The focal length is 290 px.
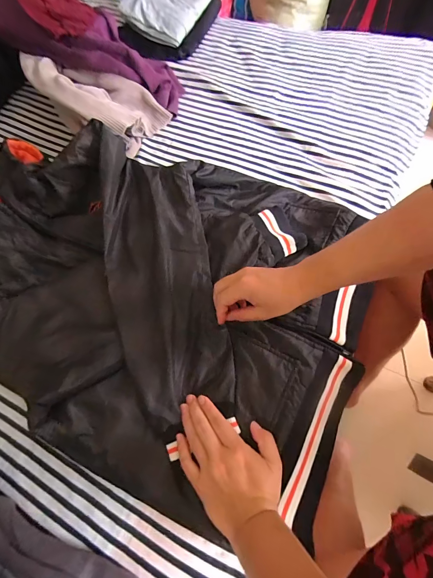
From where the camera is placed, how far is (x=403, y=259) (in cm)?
32.3

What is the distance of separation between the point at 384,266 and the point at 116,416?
0.403 metres

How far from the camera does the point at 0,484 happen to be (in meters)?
0.417

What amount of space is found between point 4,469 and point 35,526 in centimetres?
9.7

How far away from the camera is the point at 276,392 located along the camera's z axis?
414mm

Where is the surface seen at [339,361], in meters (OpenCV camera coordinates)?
(0.184, 0.109, 0.436)

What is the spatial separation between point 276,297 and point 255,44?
765 mm

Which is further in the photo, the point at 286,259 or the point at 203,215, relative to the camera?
the point at 203,215

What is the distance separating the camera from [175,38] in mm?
743

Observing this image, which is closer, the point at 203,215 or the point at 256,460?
the point at 256,460

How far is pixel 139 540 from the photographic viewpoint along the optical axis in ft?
1.219

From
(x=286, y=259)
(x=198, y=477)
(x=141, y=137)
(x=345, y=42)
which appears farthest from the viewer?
(x=345, y=42)

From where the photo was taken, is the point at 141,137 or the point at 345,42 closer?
the point at 141,137

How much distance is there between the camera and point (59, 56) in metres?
0.642

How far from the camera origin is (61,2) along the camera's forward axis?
584mm

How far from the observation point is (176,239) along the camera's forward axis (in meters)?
0.488

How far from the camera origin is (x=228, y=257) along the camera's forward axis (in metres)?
0.476

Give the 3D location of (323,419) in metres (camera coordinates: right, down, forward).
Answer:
(0.153, 0.187, 0.418)

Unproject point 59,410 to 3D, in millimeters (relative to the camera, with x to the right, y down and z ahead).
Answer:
(-226, 174, 419)

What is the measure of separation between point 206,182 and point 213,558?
22.79 inches

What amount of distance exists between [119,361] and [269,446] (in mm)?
242

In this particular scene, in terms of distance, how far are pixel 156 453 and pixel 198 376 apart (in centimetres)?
11.6

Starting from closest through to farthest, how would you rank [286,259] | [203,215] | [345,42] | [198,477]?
[198,477] → [286,259] → [203,215] → [345,42]
